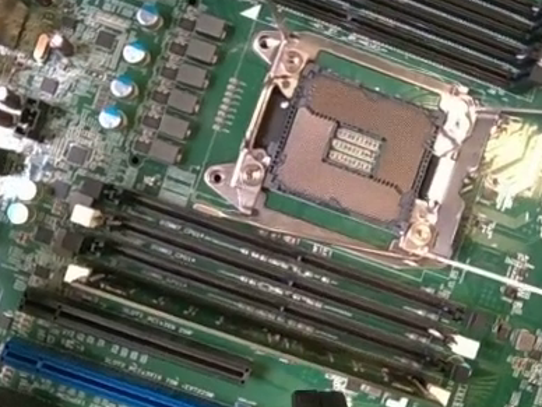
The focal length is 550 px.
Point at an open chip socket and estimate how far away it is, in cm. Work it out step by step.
Position in the image: (349, 147)
Edge pixels: (284, 125), (427, 172)
Span in pixels = sqrt((427 - 284)^2 + (172 - 125)^2) = 151 px
Real span: about 6.0 cm
Distance = focal length * real span / span in pixels = 550 * 6.0 / 151 = 21.9 cm
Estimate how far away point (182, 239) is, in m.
0.213
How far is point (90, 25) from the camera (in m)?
0.215
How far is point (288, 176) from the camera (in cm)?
21.6
